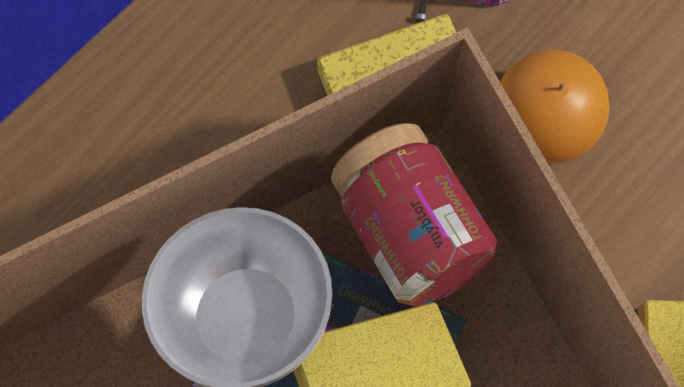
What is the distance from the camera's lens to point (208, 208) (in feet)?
2.812

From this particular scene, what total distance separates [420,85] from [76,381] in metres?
0.311

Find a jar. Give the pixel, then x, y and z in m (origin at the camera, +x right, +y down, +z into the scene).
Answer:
(413, 214), at (0.042, 0.013, 0.781)

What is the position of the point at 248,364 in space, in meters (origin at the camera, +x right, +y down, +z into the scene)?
(-0.056, 0.103, 0.795)

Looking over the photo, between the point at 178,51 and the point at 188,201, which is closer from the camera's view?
the point at 188,201

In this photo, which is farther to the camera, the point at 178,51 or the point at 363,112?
the point at 178,51

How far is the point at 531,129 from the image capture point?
2.941ft

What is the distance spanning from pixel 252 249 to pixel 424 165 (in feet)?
0.389

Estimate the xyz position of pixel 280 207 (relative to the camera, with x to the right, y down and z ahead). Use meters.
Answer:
(-0.044, 0.010, 0.941)

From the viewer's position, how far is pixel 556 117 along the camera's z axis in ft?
2.919

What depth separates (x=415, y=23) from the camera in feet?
3.223

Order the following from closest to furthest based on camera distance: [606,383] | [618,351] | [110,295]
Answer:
1. [618,351]
2. [606,383]
3. [110,295]

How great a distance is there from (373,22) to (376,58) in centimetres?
5.0

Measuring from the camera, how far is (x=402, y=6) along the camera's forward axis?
98.6 centimetres

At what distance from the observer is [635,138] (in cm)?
96.0

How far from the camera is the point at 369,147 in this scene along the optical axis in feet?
2.632

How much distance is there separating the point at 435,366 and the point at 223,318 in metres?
0.132

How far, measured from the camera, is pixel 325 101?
78.6 cm
